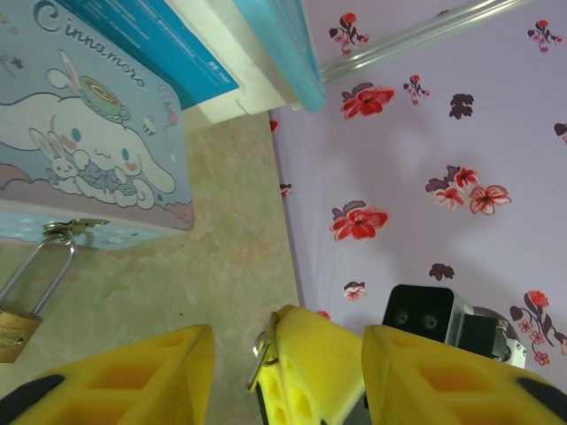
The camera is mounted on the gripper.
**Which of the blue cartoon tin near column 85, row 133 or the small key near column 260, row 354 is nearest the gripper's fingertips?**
The small key.

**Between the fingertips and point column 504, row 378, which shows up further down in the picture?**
Point column 504, row 378.

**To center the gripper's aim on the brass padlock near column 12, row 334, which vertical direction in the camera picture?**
Down.

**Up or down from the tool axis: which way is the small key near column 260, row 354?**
Down.

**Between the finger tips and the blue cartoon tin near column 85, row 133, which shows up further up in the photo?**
The blue cartoon tin near column 85, row 133.

